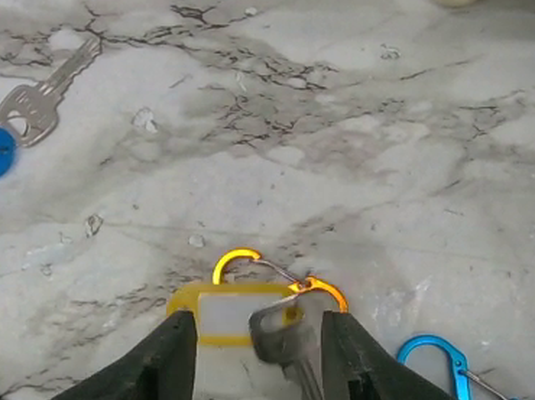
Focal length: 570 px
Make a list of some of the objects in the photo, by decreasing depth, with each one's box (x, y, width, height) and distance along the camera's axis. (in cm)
1. yellow key tag: [168, 283, 124, 64], 20.5 cm
2. orange carabiner: [213, 247, 135, 65], 20.5 cm

